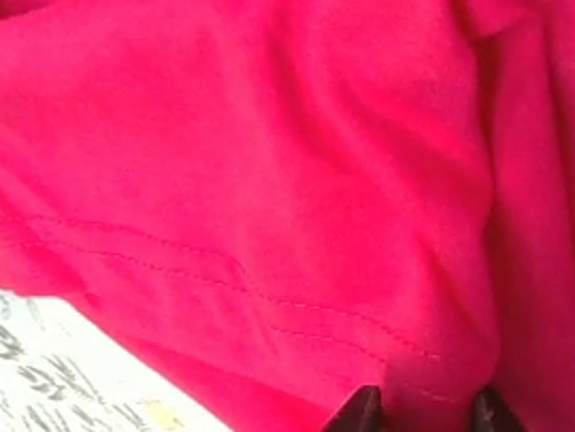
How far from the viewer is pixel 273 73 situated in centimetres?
13.5

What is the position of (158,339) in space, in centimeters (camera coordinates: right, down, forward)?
(-3.0, 3.0, 20.6)

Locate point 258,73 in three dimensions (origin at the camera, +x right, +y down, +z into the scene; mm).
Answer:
(-4, -22, 135)

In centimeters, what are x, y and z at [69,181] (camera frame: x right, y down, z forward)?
(-4.8, -0.7, 19.8)

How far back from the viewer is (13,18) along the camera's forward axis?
180mm

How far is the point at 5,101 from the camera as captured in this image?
7.43 inches

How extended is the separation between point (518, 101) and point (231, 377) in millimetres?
111

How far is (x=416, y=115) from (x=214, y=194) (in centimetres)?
5.5

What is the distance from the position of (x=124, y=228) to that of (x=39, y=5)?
0.05 meters

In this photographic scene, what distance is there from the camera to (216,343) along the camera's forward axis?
0.19m

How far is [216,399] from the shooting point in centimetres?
21.3

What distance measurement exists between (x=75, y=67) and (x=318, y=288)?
0.206 ft

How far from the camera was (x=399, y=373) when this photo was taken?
0.455 feet

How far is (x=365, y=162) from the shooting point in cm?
13.2

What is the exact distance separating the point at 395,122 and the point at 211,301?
7.1cm

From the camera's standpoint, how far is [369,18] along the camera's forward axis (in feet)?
0.40

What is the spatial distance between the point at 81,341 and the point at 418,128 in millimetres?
184

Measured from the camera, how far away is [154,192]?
0.597 ft
